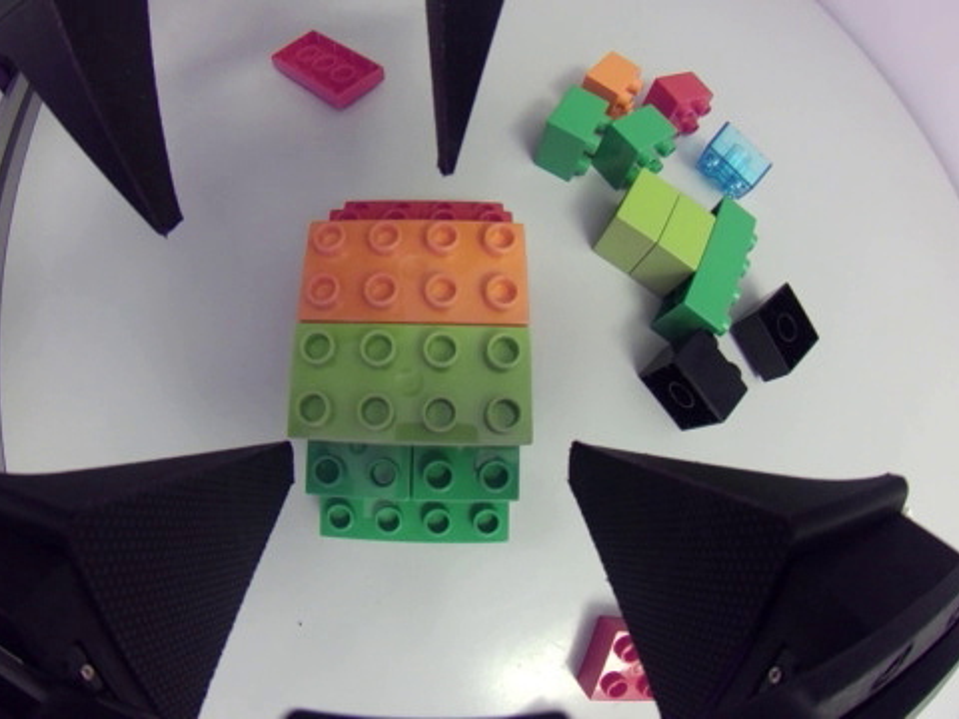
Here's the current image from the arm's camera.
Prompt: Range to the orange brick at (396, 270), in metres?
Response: 0.122

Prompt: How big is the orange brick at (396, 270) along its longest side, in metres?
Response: 0.061

